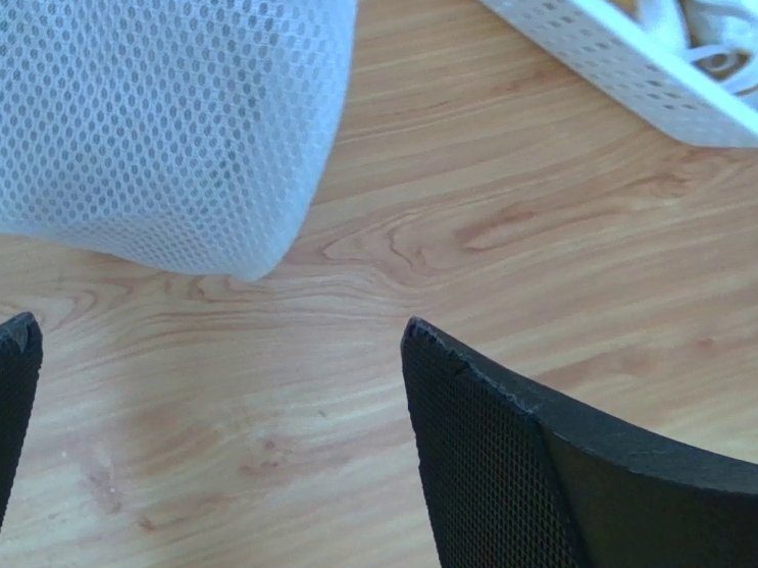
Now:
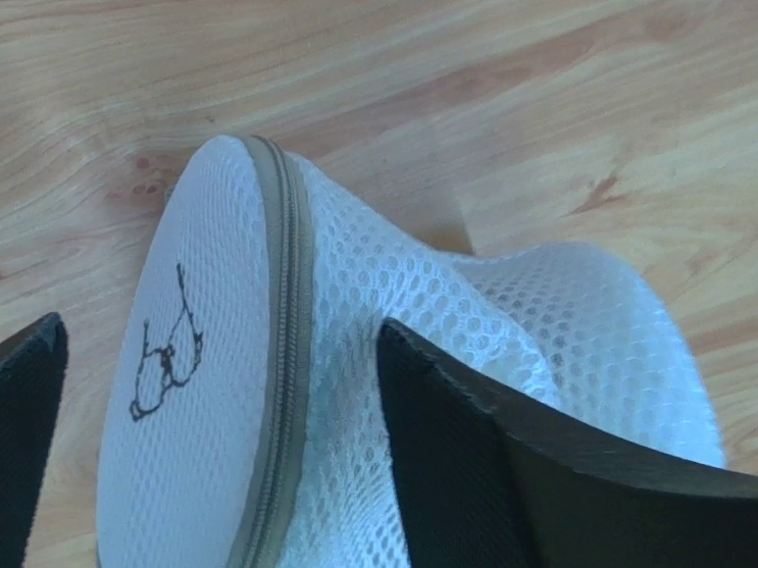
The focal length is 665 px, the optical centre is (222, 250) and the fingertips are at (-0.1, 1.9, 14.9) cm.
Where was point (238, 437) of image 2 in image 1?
out of view
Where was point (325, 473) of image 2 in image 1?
out of view
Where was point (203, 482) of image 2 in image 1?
out of view
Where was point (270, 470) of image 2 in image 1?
out of view
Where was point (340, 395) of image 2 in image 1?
out of view
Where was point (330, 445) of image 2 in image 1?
out of view
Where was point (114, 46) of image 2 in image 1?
[256, 355]
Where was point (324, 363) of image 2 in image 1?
out of view
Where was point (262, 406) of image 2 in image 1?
out of view
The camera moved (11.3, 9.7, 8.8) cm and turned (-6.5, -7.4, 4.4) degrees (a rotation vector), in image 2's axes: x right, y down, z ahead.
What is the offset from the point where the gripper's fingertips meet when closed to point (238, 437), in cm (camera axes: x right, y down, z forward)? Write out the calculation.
In image 1: out of view, so can't triangulate
Depth ≈ 14.5 cm
Right of the camera = (x − centre x) × depth / focal length = (238 − 222) × 14.5 / 665 = 0.3 cm
Down from the camera = (y − centre y) × depth / focal length = (437 − 250) × 14.5 / 665 = 4.1 cm
Offset = (right, down, depth) − fingertips = (0.3, 4.1, 14.5) − (-0.1, 1.9, 14.9) = (0.4, 2.2, -0.4) cm
If I closed now, would that point be between the fingertips? maybe
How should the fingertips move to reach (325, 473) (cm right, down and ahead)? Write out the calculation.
In image 1: out of view, so can't triangulate
Depth ≈ 14.0 cm
Right of the camera = (x − centre x) × depth / focal length = (325 − 222) × 14.0 / 665 = 2.2 cm
Down from the camera = (y − centre y) × depth / focal length = (473 − 250) × 14.0 / 665 = 4.7 cm
Offset = (right, down, depth) − fingertips = (2.2, 4.7, 14.0) − (-0.1, 1.9, 14.9) = (2.3, 2.8, -0.9) cm
If I closed now, would that point be between the fingertips? maybe
